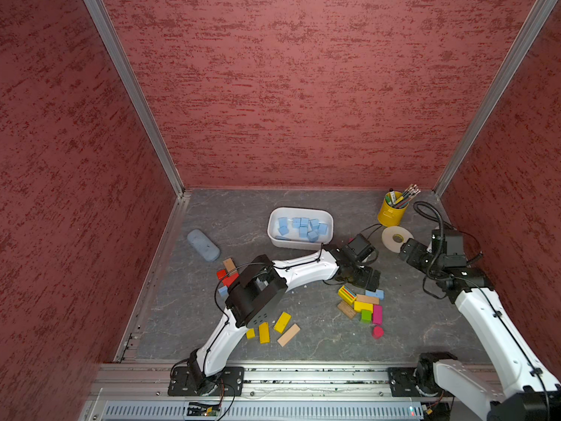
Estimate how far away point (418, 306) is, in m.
0.907
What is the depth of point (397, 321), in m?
0.871
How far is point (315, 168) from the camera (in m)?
1.159
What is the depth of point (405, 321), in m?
0.874
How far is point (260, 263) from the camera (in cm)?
55.2
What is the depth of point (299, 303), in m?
0.906
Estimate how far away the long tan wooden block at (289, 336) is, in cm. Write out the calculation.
True span ≈ 8.2 cm
Endpoints: (279, 346), (299, 326)
Span in pixels = √((299 - 279)² + (346 - 326)²) = 28 px
Focal length ≈ 270 px
Distance from the camera = focal length · true span / span in pixels = 270 · 8.2 / 28 = 79.1 cm
